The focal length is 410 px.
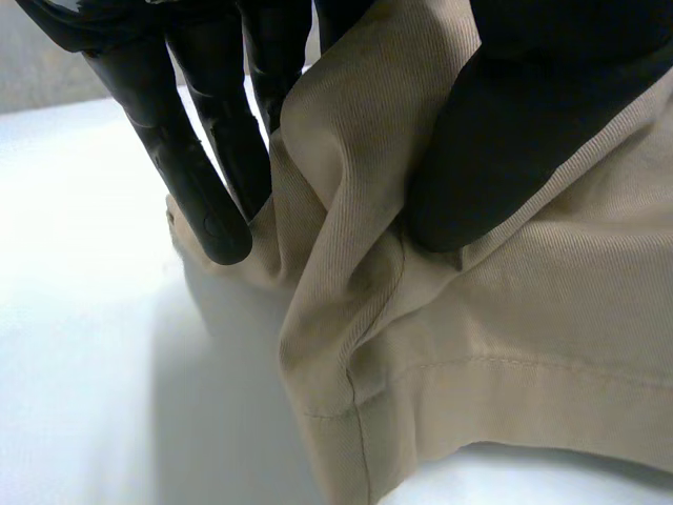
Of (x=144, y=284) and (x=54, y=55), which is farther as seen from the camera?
(x=54, y=55)

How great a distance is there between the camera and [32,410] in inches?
7.28

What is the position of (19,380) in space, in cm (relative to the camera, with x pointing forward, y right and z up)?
(19.8, -15.4, -6.0)

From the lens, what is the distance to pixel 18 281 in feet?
0.85

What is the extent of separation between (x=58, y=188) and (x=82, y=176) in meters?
0.03

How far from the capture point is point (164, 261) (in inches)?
10.46

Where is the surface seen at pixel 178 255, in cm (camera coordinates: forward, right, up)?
(27.0, -10.4, 0.1)

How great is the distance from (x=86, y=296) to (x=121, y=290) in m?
0.02

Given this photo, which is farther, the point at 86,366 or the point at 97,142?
the point at 97,142

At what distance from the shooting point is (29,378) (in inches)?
7.84

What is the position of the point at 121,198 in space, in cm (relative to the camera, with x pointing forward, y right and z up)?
(34.2, -18.0, 4.8)

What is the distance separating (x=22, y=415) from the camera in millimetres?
183

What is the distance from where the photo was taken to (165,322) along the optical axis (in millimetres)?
224

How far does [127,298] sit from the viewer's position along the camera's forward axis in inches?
9.48

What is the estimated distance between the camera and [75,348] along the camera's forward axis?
21.2 centimetres

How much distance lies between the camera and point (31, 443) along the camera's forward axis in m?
0.17

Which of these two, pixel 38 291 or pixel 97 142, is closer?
pixel 38 291

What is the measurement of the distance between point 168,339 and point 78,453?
6.3 centimetres

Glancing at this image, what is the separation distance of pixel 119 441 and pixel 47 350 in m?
0.08

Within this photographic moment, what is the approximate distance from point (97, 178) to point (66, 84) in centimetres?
35.2

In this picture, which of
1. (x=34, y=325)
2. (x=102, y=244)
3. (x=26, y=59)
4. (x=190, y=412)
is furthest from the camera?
(x=26, y=59)

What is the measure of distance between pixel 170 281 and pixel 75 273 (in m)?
0.07

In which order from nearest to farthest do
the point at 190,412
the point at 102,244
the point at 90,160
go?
the point at 190,412, the point at 102,244, the point at 90,160
